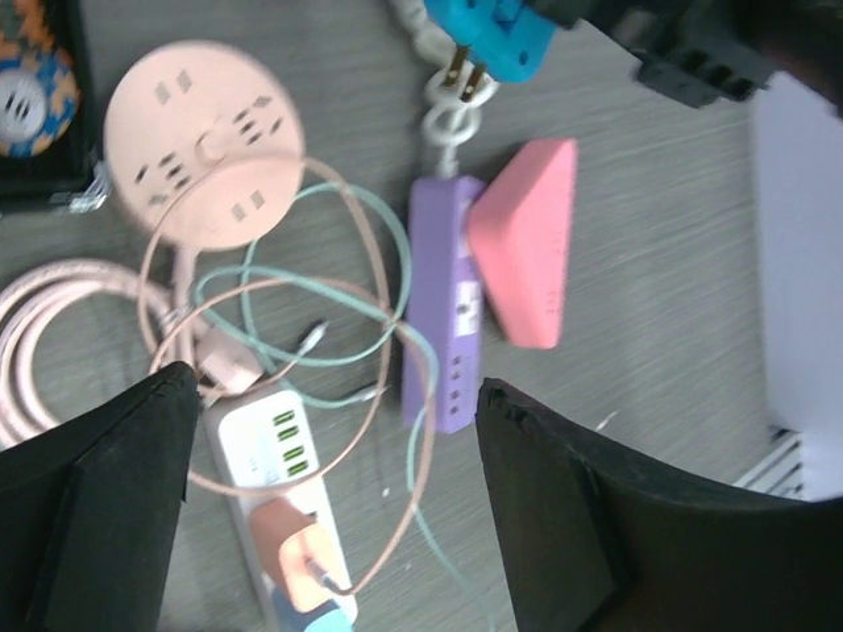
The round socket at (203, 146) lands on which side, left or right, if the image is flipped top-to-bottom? Left
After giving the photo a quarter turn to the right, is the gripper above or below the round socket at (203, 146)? Below
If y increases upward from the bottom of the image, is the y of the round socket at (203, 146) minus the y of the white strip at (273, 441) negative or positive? Positive
